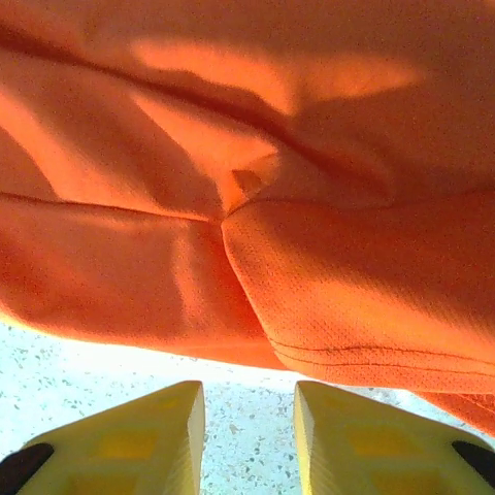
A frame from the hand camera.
The left/right displacement of the orange cloth at column 318, row 188 relative to the tool tip is 2.6 cm right.
Depth-wise, along the approach, the orange cloth at column 318, row 188 lies in front of the fingers by 7.5 cm.
The up/down offset of the orange cloth at column 318, row 188 from the tool axis, in the gripper's own frame, is 2.8 cm up.
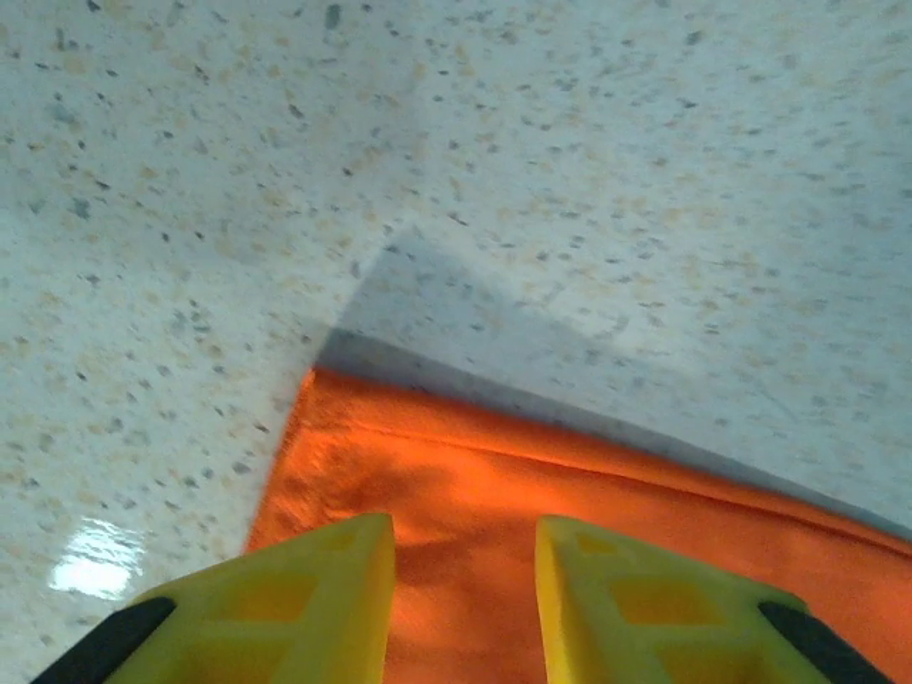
Depth-wise, along the approach, the orange cloth at column 463, row 476 lies in front of the fingers by 5.2 cm.
